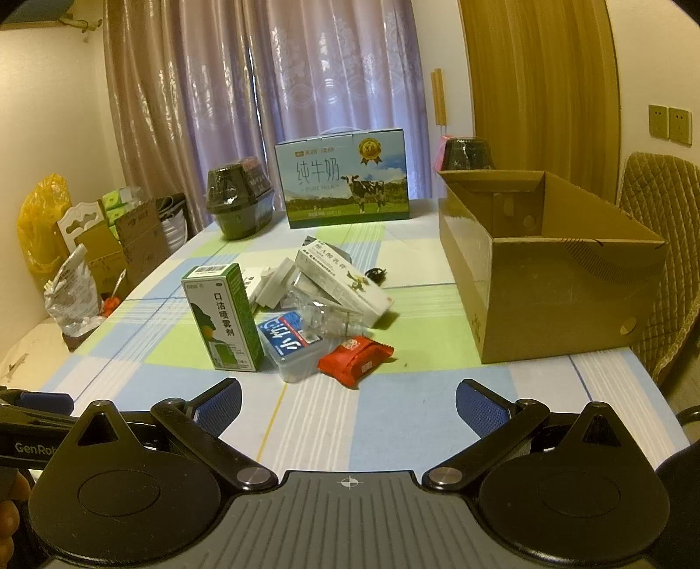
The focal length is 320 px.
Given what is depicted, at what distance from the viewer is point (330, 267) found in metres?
0.385

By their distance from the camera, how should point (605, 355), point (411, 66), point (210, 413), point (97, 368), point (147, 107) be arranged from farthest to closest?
point (147, 107) > point (411, 66) > point (97, 368) > point (605, 355) > point (210, 413)

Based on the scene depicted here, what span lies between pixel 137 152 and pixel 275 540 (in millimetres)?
2001

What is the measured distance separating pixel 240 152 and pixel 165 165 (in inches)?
19.83

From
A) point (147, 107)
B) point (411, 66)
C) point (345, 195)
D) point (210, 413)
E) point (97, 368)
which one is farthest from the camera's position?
point (147, 107)

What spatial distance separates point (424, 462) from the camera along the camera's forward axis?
0.229 meters

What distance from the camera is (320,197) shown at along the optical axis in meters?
0.675

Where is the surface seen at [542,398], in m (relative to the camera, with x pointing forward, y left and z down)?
(0.254, -0.179, 0.086)

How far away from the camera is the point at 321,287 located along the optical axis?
0.391 metres

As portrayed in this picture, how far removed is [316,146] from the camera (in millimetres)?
614

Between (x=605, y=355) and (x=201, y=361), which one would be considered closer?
(x=605, y=355)

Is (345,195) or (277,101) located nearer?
(345,195)

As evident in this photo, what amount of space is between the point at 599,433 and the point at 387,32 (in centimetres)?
132.2

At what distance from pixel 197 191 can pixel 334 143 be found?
3.536 ft

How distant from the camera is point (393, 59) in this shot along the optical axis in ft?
3.108

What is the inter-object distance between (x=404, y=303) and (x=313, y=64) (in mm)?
1142

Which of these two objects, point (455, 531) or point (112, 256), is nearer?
point (455, 531)

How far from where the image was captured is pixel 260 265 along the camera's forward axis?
584mm

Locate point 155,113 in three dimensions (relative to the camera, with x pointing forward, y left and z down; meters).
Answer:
(1.257, 0.990, -0.990)

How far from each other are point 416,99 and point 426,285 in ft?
3.115

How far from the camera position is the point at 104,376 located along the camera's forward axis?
1.155ft

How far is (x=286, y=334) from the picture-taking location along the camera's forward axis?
335mm

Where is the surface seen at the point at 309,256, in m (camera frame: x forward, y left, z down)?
(0.382, 0.045, -0.058)
